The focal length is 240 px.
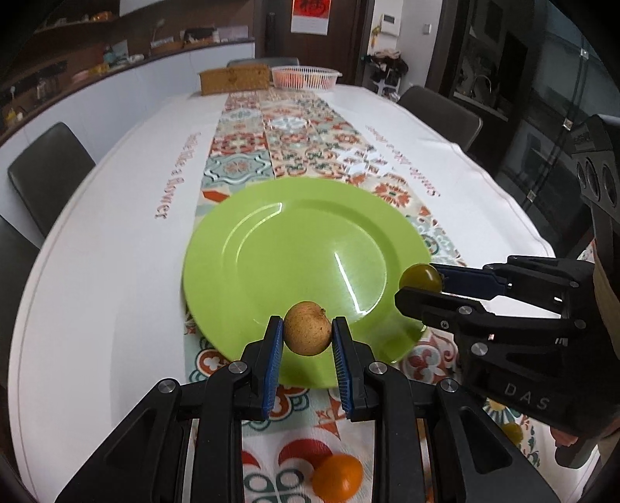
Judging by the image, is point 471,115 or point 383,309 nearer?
point 383,309

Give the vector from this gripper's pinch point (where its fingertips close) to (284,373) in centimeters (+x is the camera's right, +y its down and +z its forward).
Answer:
(-1.4, 3.4, 0.6)

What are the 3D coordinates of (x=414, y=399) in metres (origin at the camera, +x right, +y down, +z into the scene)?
(0.036, 0.046, 0.065)

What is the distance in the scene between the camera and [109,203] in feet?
0.850

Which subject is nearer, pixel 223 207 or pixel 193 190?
pixel 223 207

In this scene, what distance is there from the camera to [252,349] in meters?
0.091

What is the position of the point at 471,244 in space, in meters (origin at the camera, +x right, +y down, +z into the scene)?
(0.212, -0.024, 0.255)

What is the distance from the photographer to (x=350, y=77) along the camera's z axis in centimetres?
174.9

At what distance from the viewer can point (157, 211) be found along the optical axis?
0.250 metres

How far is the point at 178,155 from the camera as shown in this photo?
34.2 cm

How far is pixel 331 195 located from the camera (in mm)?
255

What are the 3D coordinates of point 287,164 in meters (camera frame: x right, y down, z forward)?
(-0.028, -0.142, 0.324)

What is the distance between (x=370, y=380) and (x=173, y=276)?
7.55 inches

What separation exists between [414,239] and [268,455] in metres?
0.224

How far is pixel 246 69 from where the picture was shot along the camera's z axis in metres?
0.609

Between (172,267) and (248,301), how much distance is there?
0.295ft

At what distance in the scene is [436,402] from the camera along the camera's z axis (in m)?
0.060

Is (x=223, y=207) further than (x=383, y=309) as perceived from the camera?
Yes

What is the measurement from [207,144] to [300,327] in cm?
39.7

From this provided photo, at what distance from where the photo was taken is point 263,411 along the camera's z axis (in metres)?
0.063

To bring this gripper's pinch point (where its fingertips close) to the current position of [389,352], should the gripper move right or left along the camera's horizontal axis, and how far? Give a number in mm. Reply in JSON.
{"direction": "right", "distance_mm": 57}

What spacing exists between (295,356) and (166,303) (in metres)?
0.121

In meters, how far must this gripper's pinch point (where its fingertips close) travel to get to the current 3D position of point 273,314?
0.053

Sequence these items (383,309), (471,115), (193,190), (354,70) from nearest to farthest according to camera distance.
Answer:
(383,309) < (193,190) < (471,115) < (354,70)

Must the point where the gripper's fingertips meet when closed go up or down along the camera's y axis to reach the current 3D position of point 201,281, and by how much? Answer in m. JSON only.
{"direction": "up", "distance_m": 0.020}

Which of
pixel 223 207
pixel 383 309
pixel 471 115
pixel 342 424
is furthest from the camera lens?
pixel 471 115

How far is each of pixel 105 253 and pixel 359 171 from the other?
357 mm
